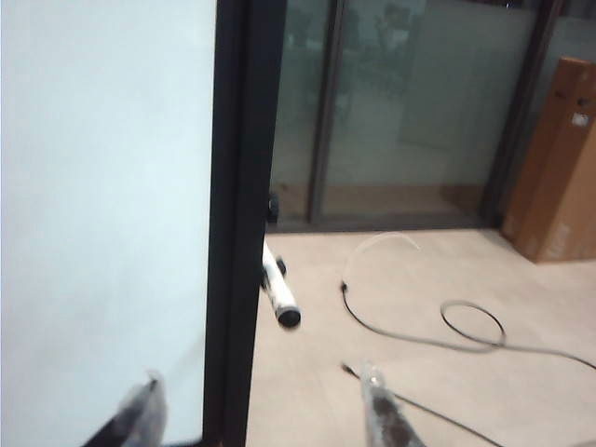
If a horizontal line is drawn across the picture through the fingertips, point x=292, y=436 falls below it.
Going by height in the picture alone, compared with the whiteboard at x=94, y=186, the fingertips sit lower.
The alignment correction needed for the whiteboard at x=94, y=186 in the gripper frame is 12 cm left and 3 cm down.
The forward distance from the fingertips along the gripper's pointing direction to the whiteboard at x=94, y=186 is 17 cm.
